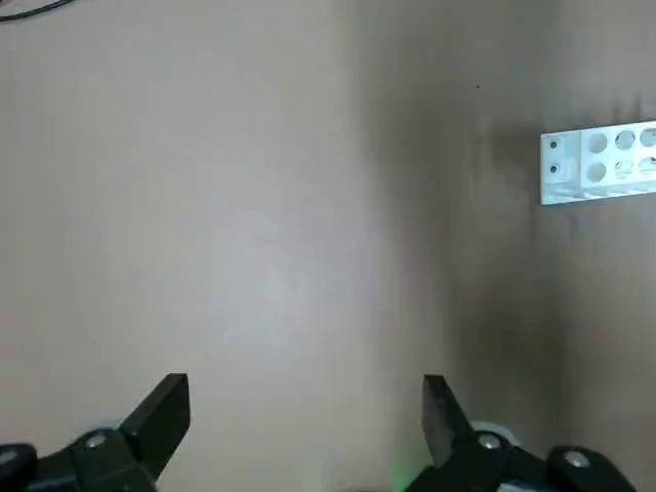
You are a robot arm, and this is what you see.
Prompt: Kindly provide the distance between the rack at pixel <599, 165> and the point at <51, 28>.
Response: Approximately 712 millimetres

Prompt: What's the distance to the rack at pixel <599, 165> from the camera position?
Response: Approximately 470 millimetres

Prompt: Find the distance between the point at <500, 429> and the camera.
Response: Approximately 663 millimetres

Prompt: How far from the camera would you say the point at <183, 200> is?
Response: Approximately 571 millimetres

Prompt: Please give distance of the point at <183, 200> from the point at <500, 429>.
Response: Approximately 629 millimetres

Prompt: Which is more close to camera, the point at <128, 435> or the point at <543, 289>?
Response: The point at <128, 435>

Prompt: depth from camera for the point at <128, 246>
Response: Approximately 587 millimetres

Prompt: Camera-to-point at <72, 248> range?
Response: Approximately 587 millimetres

